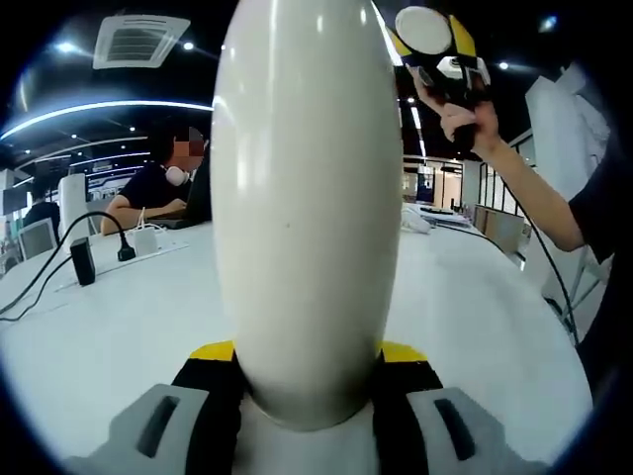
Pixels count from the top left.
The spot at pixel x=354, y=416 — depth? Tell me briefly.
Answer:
The depth is 0.071 m.
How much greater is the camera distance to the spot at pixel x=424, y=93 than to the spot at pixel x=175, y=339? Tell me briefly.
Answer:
Roughly 0.094 m.
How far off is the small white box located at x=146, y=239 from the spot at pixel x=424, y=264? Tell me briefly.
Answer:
Roughly 0.424 m.
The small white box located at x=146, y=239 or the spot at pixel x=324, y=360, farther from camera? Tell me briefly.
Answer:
The small white box located at x=146, y=239.
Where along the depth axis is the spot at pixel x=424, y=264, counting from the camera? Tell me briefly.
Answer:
Close to 0.249 m.
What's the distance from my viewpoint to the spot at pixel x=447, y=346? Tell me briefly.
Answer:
Looks like 0.099 m.
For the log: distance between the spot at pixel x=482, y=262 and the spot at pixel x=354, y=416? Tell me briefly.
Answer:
0.291 m
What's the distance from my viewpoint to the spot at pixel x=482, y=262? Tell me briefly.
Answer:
Roughly 0.244 m from the viewpoint.
